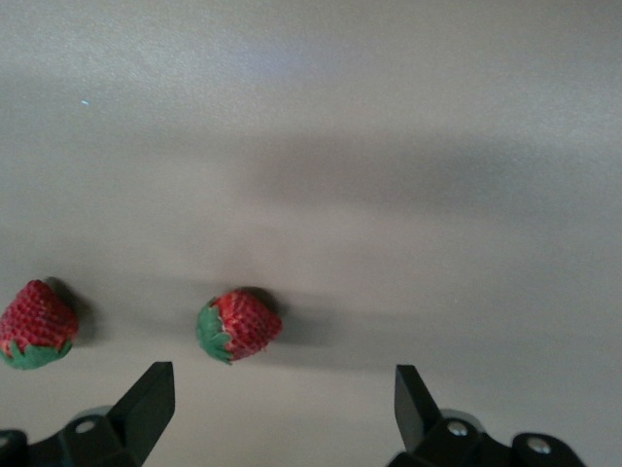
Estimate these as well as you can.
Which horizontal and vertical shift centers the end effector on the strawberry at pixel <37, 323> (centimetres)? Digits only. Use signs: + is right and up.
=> [-11.2, +2.0]
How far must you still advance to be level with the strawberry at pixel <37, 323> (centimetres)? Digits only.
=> 0.6
